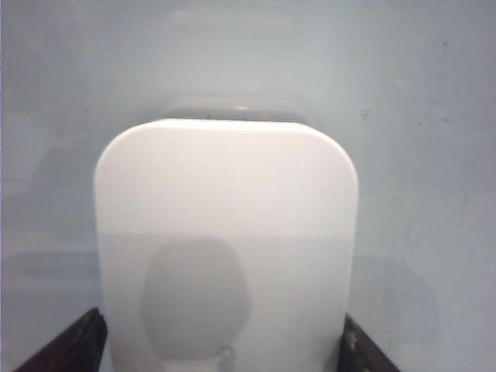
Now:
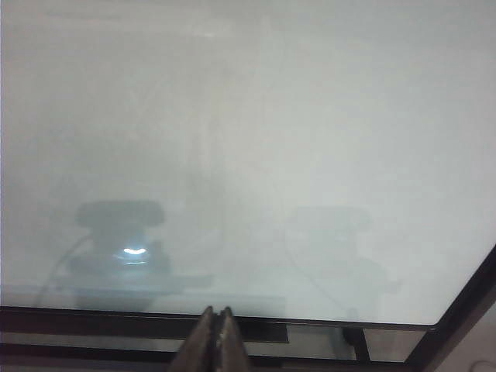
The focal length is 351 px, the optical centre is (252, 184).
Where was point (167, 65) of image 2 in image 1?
out of view
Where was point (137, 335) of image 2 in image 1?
out of view
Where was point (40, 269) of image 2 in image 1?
out of view
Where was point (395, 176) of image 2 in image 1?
out of view
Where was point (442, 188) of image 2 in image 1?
out of view
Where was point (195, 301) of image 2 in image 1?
out of view
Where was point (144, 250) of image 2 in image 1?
out of view
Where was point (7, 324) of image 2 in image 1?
out of view
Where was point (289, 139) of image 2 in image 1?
out of view
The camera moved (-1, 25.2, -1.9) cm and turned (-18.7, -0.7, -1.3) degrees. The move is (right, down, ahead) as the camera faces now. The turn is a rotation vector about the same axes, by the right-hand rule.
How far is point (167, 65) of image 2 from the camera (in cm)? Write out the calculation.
Same point in image 1: out of view, so can't triangulate
Depth by eye ≈ 27.9 cm
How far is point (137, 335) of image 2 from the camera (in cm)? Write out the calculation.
Same point in image 1: out of view, so can't triangulate
Depth by eye ≈ 46.1 cm
